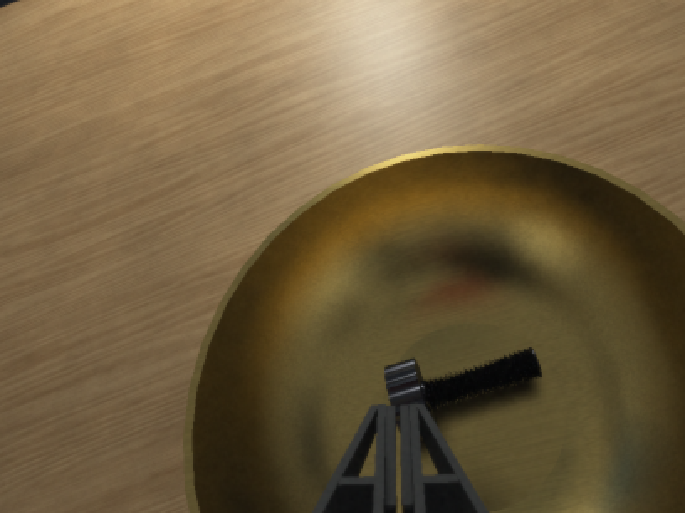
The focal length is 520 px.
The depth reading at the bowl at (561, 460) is 7.2 inches.
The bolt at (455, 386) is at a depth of 7.4 inches.
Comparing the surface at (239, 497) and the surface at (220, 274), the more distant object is the surface at (220, 274).
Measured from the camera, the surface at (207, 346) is 7.3 inches away.
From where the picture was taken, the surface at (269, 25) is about 14.4 inches away.
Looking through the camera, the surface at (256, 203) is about 11.4 inches away.
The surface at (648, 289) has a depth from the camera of 6.8 inches.
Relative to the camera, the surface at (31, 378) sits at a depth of 10.8 inches.
